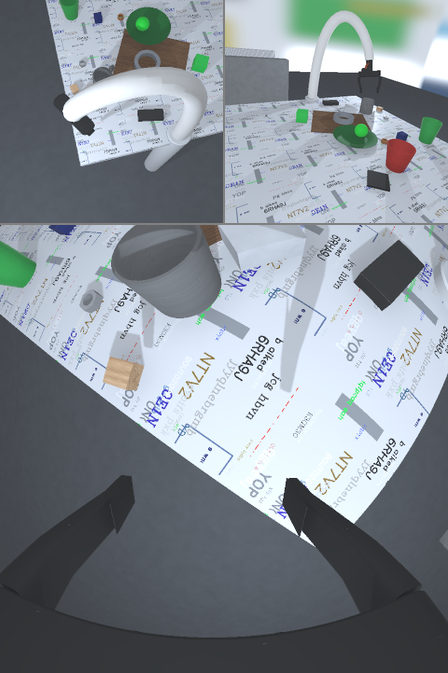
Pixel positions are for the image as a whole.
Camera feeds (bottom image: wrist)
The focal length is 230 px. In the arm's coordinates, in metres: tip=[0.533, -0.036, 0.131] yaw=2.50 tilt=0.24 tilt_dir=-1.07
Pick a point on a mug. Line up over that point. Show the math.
Mug: at (162, 255)
Going straight down, the gripper lands at: (224, 464)
Offset right in the picture ≈ -0.062 m
Offset up in the picture ≈ 0.213 m
Picture right, in the arm's axes = (cos(yaw), sin(yaw)) = (cos(2.50), sin(2.50)) = (-0.801, 0.598)
Picture up, in the arm's axes = (-sin(yaw), cos(yaw)) = (-0.598, -0.801)
Move = offset right × picture right + offset up × picture up = -0.062 × (-0.801, 0.598) + 0.213 × (-0.598, -0.801) = (-0.078, -0.208) m
Target = tip + move = (0.533, -0.036) + (-0.078, -0.208) = (0.455, -0.244) m
Distance to move = √((-0.078)² + (-0.208)²) = 0.222 m
Lined up already (within 0.02 m)? 0.222 ≥ 0.02, so no
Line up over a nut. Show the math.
Nut: at (87, 300)
Going straight down, the gripper lands at: (224, 464)
Offset right in the picture ≈ -0.174 m
Offset up in the picture ≈ 0.195 m
Picture right, in the arm's axes = (cos(yaw), sin(yaw)) = (cos(2.50), sin(2.50)) = (-0.801, 0.598)
Picture up, in the arm's axes = (-sin(yaw), cos(yaw)) = (-0.598, -0.801)
Move = offset right × picture right + offset up × picture up = -0.174 × (-0.801, 0.598) + 0.195 × (-0.598, -0.801) = (0.023, -0.260) m
Target = tip + move = (0.533, -0.036) + (0.023, -0.260) = (0.556, -0.296) m
Distance to move = √(0.023² + (-0.260)²) = 0.261 m
Lined up already (within 0.02 m)? 0.261 ≥ 0.02, so no
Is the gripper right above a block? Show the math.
Block: at (122, 373)
Going straight down, the gripper lands at: (224, 464)
Offset right in the picture ≈ -0.099 m
Offset up in the picture ≈ 0.089 m
Picture right, in the arm's axes = (cos(yaw), sin(yaw)) = (cos(2.50), sin(2.50)) = (-0.801, 0.598)
Picture up, in the arm's axes = (-sin(yaw), cos(yaw)) = (-0.598, -0.801)
Move = offset right × picture right + offset up × picture up = -0.099 × (-0.801, 0.598) + 0.089 × (-0.598, -0.801) = (0.026, -0.130) m
Target = tip + move = (0.533, -0.036) + (0.026, -0.130) = (0.559, -0.166) m
Distance to move = √(0.026² + (-0.130)²) = 0.133 m
Lined up (within 0.02 m)? 0.133 ≥ 0.02, so no
